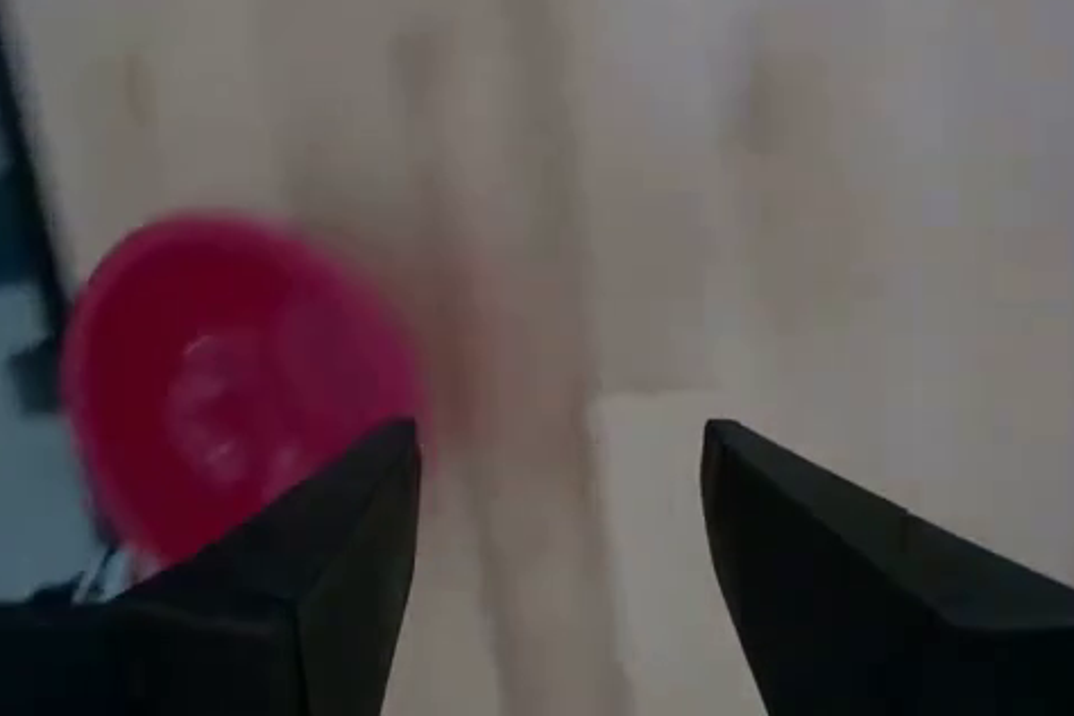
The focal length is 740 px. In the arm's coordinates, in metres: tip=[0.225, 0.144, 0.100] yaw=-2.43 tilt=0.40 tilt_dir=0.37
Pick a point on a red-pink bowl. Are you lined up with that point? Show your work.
Red-pink bowl: pixel (227, 386)
Going straight down, the gripper lands at: (676, 291)
Error right in the picture ≈ -0.152 m
Error up in the picture ≈ -0.043 m
Picture right, in the arm's axes = (cos(yaw), sin(yaw)) = (cos(-2.43), sin(-2.43)) = (-0.757, -0.653)
Picture up, in the arm's axes = (-sin(yaw), cos(yaw)) = (0.653, -0.757)
Move = error right × picture right + error up × picture up = -0.152 × (-0.757, -0.653) + (-0.043) × (0.653, -0.757) = (0.087, 0.132) m
Target = tip + move = (0.225, 0.144) + (0.087, 0.132) = (0.312, 0.276) m
Distance to move = √(0.087² + 0.132²) = 0.158 m
Lined up (within 0.02 m)? 0.158 ≥ 0.02, so no
